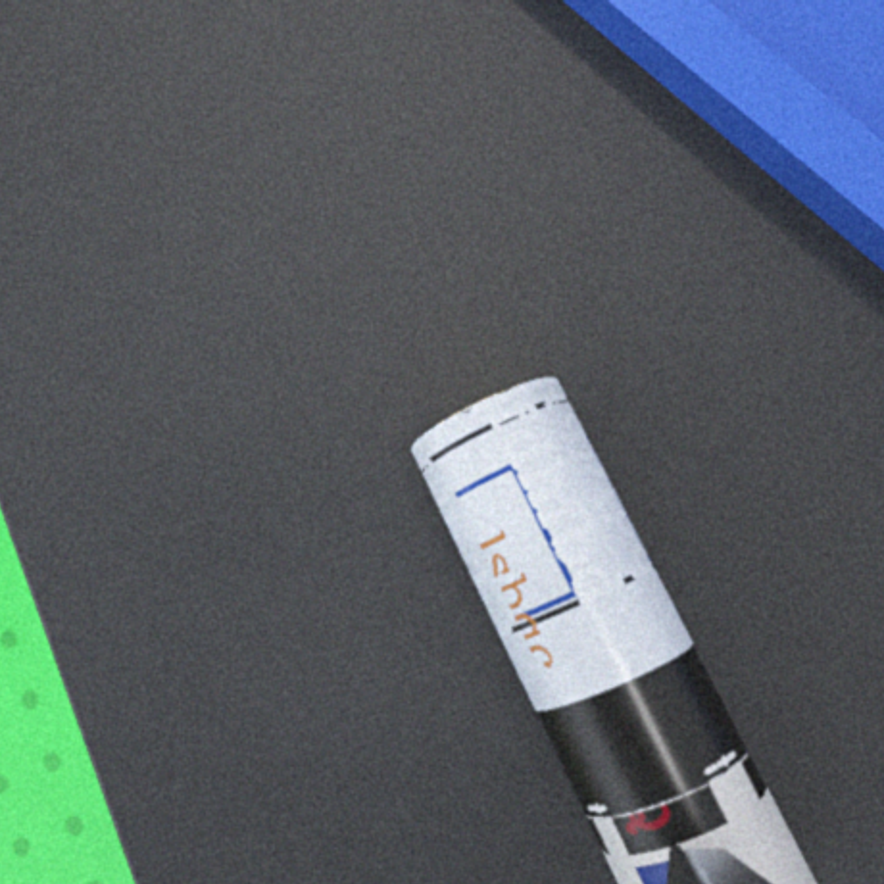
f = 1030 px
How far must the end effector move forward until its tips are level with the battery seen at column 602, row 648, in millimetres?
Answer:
about 12 millimetres
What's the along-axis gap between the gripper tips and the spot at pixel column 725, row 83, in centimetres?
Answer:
about 3.6 centimetres
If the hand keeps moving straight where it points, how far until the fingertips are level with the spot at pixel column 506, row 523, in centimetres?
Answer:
about 2.0 centimetres
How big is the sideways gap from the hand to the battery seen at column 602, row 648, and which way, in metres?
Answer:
right: 0.033 metres
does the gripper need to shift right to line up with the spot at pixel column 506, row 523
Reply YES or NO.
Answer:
YES
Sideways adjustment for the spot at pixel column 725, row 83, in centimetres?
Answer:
right: 5.0 centimetres
